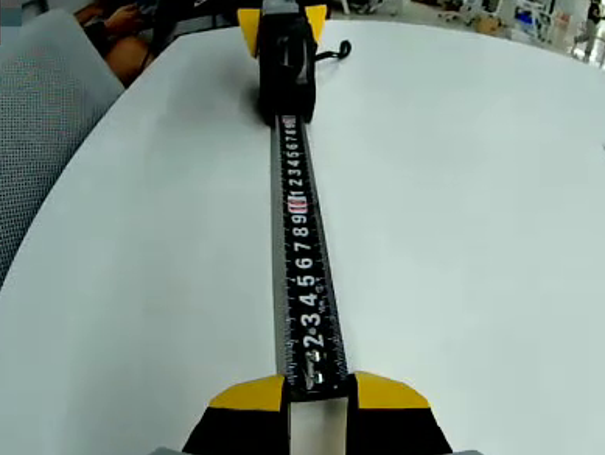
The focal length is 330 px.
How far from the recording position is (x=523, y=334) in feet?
0.44

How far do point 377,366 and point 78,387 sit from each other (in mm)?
148

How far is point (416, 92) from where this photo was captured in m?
0.31

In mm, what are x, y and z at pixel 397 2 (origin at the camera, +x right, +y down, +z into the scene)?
(1267, -3084, 3619)

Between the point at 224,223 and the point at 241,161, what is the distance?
0.210 feet

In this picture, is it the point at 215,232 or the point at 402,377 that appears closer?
the point at 402,377

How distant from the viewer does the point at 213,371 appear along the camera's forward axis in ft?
0.45

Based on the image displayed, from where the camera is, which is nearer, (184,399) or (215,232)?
(184,399)

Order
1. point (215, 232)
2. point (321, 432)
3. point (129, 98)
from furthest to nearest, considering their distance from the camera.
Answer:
1. point (129, 98)
2. point (215, 232)
3. point (321, 432)

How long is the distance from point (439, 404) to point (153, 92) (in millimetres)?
413

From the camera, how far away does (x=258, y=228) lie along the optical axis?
193mm

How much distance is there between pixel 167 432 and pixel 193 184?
0.16 meters

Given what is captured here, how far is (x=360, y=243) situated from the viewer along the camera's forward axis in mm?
182

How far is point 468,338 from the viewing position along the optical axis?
139mm

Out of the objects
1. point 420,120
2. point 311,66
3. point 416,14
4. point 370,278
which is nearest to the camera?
point 370,278

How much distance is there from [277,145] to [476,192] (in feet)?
0.48

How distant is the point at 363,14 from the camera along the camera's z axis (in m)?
3.52

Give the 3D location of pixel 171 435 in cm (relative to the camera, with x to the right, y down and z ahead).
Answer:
(-5.7, 9.0, 11.4)

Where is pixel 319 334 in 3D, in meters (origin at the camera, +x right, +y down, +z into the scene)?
(0.007, 0.045, 0.134)

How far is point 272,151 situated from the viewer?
9.45 inches

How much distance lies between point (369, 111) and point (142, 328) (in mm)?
253

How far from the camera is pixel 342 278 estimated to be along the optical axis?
0.17 m

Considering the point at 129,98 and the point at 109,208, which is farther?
the point at 129,98
